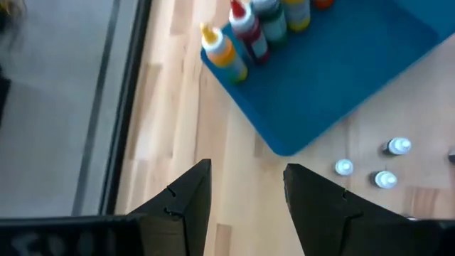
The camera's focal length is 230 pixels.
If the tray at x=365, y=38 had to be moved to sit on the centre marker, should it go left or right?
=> Left
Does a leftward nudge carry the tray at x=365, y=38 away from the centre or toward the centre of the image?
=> Toward the centre
